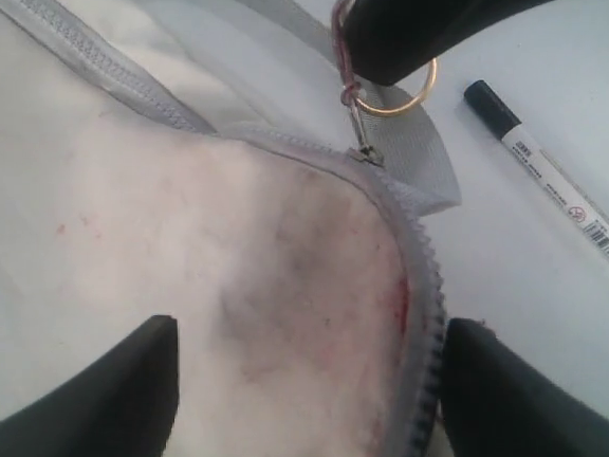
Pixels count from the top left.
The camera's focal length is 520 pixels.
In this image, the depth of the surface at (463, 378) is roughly 101 mm.
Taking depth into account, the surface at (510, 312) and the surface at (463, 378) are 161 mm apart.
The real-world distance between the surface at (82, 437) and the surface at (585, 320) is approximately 242 mm.
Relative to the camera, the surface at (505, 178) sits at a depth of 271 mm.
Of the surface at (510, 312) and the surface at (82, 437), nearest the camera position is the surface at (82, 437).
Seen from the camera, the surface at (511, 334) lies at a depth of 244 mm.
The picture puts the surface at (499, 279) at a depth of 253 mm.
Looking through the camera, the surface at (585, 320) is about 250 mm away.
